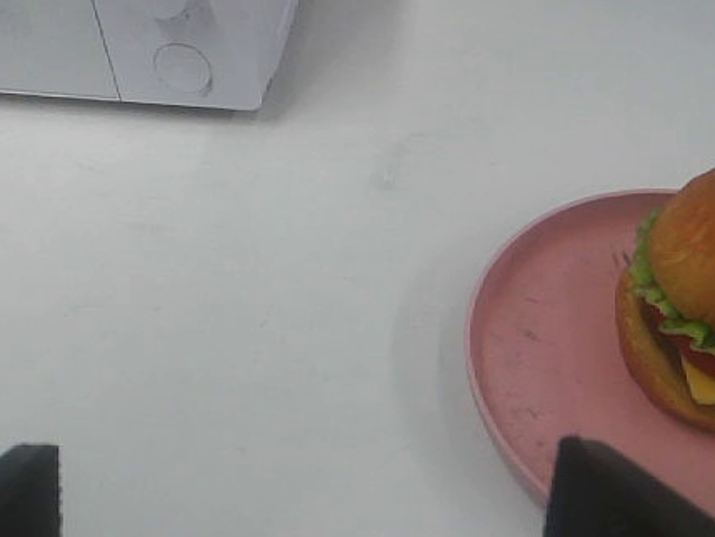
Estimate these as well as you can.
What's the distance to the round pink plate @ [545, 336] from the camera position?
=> 16.5 in
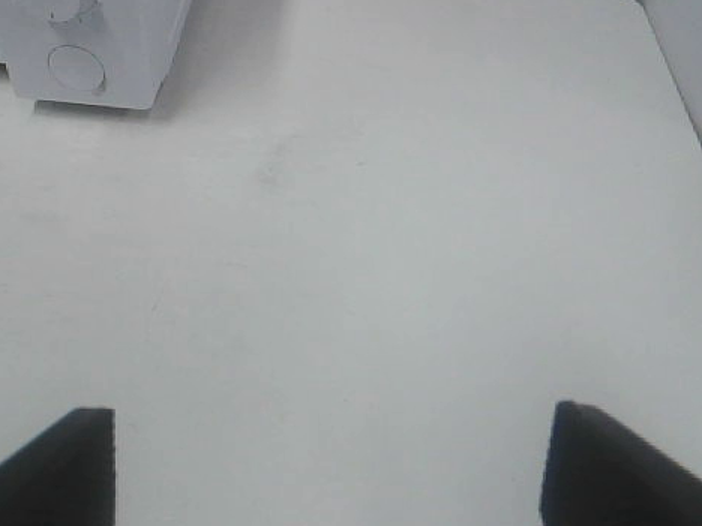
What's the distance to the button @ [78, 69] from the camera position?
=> 19.1 in
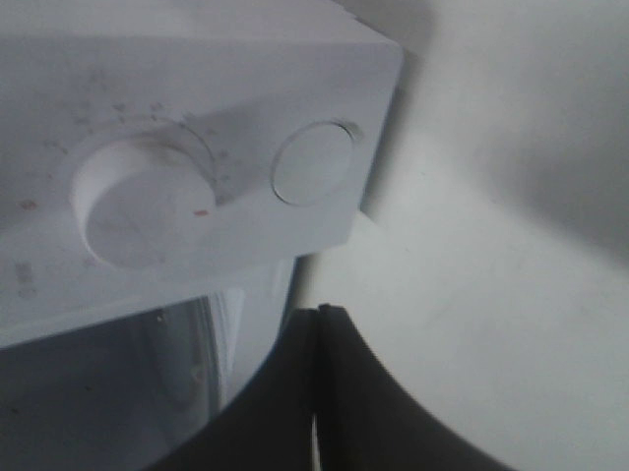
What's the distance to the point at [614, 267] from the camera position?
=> 5.6 in
